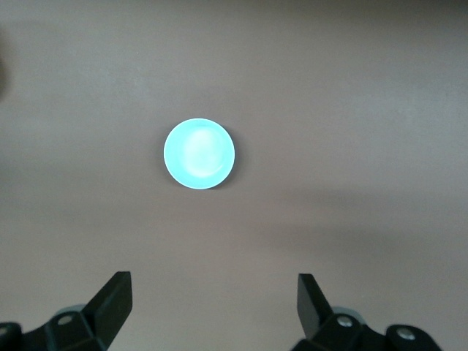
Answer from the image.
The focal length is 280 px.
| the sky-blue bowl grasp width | 12 cm |
